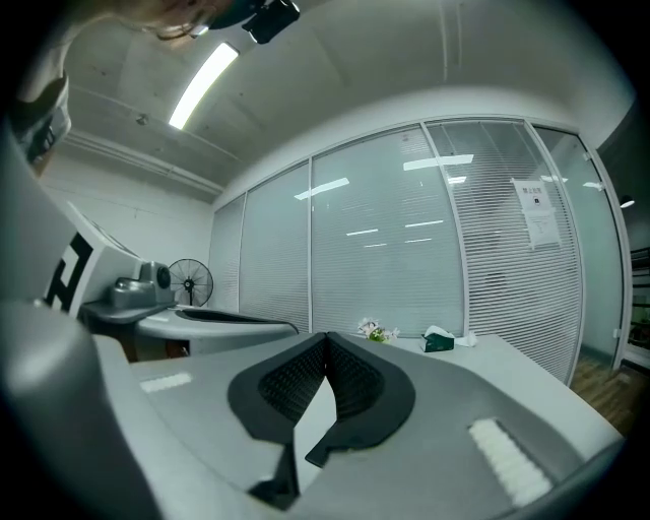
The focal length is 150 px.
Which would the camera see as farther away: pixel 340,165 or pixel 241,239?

pixel 241,239

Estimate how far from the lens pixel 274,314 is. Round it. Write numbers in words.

four feet

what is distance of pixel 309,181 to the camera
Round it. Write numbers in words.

four feet

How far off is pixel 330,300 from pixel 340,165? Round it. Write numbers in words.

four feet

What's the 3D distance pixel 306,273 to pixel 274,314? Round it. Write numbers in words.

two feet

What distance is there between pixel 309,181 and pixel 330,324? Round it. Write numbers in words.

four feet

